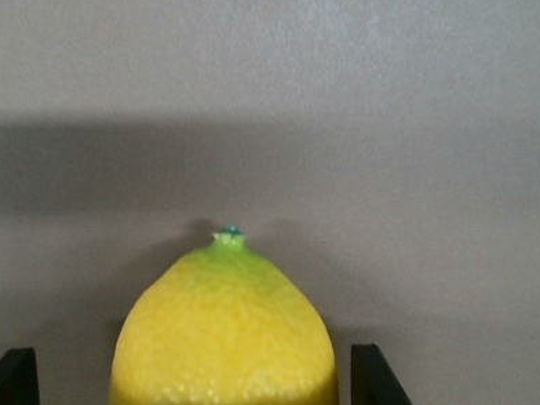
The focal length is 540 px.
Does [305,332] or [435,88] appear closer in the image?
[305,332]

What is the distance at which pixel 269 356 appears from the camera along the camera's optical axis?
0.125m

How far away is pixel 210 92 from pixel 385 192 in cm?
6.0

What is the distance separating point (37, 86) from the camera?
149 millimetres

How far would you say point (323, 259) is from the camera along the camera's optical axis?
0.546 ft

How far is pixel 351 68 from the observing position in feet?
0.508

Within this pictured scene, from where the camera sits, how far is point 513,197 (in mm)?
167

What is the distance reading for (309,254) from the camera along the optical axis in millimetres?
166

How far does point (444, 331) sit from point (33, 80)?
0.482 feet

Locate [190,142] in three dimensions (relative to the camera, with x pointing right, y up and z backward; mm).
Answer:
(-24, 18, -156)

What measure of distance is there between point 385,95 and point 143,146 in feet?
0.238

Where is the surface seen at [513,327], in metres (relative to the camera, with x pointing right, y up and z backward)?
(0.076, -0.039, -0.176)

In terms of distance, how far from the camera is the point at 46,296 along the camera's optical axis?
0.533ft

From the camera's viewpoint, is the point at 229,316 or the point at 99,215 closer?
the point at 229,316

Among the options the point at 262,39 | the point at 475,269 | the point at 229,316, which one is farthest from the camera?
the point at 475,269

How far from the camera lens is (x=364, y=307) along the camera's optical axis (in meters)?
0.171

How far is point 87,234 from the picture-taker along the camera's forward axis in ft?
0.522

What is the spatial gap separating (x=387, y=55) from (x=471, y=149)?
0.038 meters

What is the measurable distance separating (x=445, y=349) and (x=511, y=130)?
0.071m

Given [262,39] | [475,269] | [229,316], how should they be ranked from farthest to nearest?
[475,269], [262,39], [229,316]

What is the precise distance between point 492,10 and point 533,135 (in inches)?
1.55

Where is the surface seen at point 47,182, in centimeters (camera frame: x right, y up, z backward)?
(-6.7, 0.6, -15.5)

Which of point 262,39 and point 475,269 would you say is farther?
point 475,269
